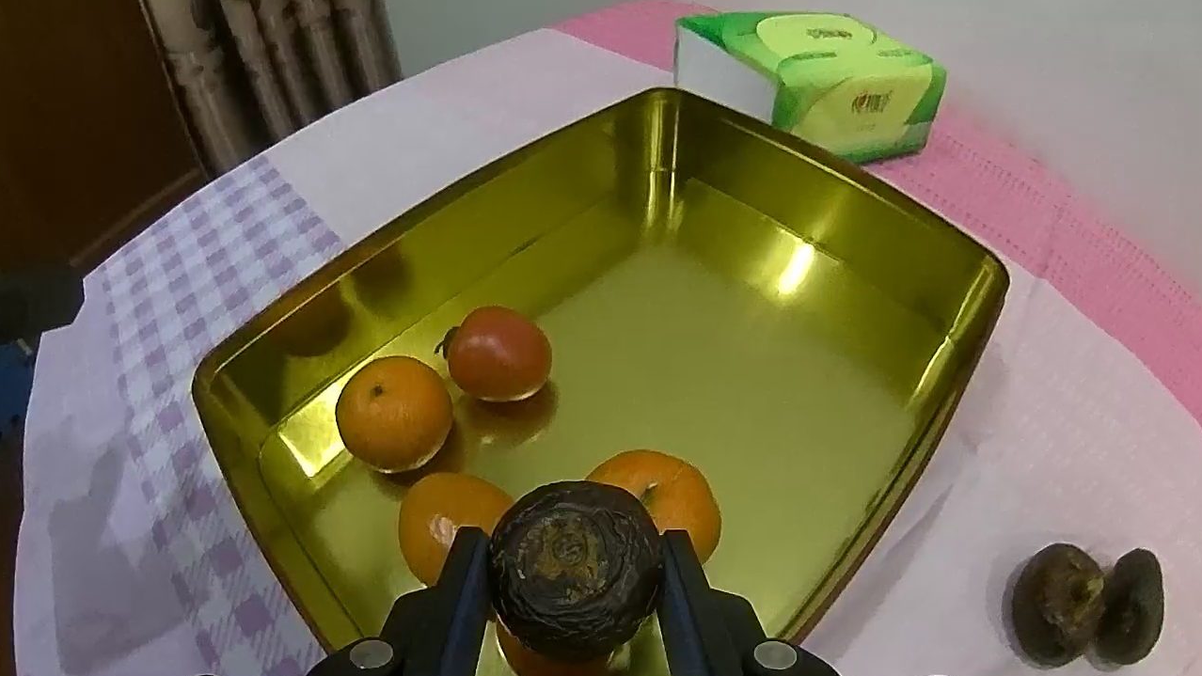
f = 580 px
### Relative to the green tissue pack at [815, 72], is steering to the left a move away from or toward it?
Away from.

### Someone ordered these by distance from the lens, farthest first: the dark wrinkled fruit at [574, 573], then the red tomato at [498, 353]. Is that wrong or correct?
Wrong.

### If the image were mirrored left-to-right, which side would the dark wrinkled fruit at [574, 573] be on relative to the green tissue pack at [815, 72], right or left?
Right.

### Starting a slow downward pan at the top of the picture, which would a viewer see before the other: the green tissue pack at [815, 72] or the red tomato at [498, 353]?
The green tissue pack.

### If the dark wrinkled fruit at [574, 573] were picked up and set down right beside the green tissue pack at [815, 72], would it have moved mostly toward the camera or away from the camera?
Away from the camera.

